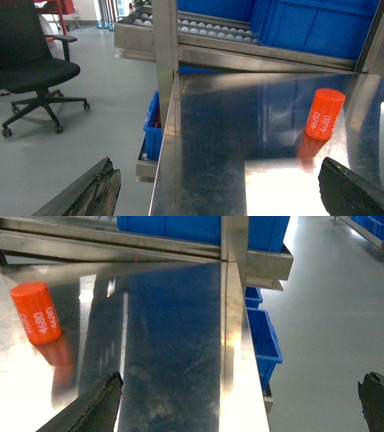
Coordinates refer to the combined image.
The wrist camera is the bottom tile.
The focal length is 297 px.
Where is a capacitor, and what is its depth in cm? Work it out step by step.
Pixel: (37, 314)
Edge pixels: (26, 283), (46, 344)
Size in the image = √((46 − 26)² + (344 − 283)²) = 64 px
Real size ≈ 9.4 cm
Distance = focal length × real size ÷ size in the image = 297 × 9.4 ÷ 64 = 43.6 cm
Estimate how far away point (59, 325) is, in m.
0.463
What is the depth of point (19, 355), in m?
0.419
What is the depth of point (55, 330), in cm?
44.8
